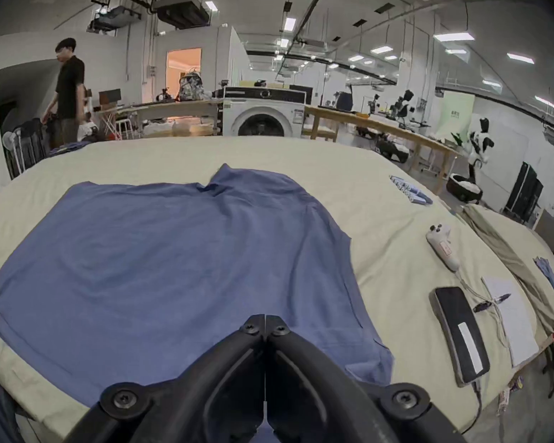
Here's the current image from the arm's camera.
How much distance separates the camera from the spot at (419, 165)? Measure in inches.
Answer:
~155.9 inches.
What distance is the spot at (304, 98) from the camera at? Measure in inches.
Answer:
~51.4 inches.
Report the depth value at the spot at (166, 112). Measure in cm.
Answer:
~135.5 centimetres.
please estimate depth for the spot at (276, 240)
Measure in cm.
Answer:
~32.7 centimetres.
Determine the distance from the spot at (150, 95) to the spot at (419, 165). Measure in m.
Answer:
~7.674 metres.
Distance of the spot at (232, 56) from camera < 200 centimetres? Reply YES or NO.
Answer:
NO.
